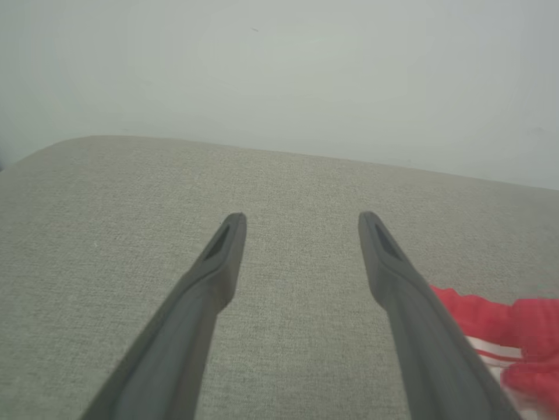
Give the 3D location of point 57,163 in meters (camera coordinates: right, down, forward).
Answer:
(-0.287, -0.061, 0.394)

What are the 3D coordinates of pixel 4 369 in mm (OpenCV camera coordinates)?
(-168, 98, 185)

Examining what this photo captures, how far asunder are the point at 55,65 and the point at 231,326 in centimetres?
67.7

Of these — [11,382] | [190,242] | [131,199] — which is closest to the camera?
[11,382]

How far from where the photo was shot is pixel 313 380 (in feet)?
0.615

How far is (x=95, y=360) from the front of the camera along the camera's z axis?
0.191m

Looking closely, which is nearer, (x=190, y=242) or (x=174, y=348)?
(x=174, y=348)

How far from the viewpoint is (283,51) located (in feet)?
1.761

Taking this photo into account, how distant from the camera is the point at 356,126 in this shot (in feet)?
1.991

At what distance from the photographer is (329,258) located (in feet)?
0.882

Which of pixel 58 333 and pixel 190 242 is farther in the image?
pixel 190 242

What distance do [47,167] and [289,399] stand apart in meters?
0.403

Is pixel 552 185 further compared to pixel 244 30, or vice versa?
pixel 552 185

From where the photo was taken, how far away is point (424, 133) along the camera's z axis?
60.4 cm

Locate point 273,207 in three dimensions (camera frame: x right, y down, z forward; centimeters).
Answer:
(-0.6, -0.4, 32.8)

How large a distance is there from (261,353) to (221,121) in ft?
1.744

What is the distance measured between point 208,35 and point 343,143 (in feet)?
1.118

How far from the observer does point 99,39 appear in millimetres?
557

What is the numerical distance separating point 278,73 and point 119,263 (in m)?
0.460

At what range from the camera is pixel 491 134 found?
1.942 feet

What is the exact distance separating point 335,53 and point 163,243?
470mm

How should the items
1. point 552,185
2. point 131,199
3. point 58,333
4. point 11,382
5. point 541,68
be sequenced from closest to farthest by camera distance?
point 11,382
point 58,333
point 131,199
point 541,68
point 552,185

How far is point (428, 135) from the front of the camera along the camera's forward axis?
0.605m
